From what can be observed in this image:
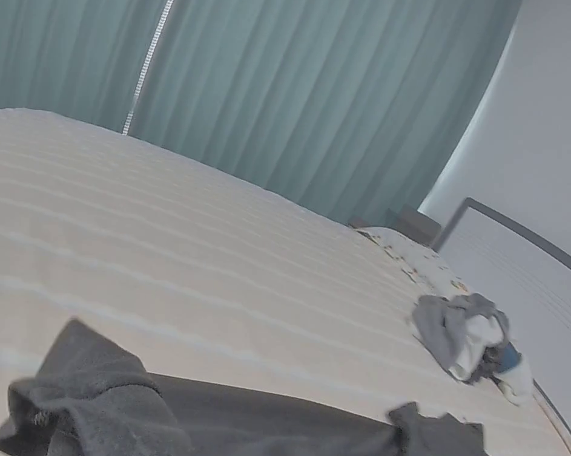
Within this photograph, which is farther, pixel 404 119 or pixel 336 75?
pixel 404 119

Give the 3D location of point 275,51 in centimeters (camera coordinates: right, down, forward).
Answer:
(-0.1, -85.7, 153.8)

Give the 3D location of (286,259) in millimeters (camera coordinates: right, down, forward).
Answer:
(3, 58, 609)

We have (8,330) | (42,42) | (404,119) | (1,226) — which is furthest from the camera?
(404,119)

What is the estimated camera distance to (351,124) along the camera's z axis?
1.75 meters

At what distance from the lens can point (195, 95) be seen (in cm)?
151.2

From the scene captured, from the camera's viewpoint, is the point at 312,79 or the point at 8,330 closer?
the point at 8,330

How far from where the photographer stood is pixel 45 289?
0.20 meters

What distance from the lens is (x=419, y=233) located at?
5.928ft

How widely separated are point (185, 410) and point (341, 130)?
1749mm

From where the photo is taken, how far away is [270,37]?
1.51 meters

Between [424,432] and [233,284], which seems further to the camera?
[233,284]

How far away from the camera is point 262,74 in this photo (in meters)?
1.56

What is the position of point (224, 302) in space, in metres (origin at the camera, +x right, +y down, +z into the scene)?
(-0.066, 0.081, 0.341)

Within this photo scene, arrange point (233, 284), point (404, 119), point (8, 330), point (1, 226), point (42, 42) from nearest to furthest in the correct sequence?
point (8, 330), point (1, 226), point (233, 284), point (42, 42), point (404, 119)

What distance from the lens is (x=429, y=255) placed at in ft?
4.68

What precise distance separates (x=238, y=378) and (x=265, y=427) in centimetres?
6.6

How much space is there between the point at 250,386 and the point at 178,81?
5.128ft

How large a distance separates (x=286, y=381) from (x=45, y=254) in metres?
0.27

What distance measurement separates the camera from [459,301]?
2.236ft

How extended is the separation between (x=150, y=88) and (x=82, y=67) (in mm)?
355

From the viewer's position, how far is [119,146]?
890 millimetres

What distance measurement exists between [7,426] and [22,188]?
0.37 metres
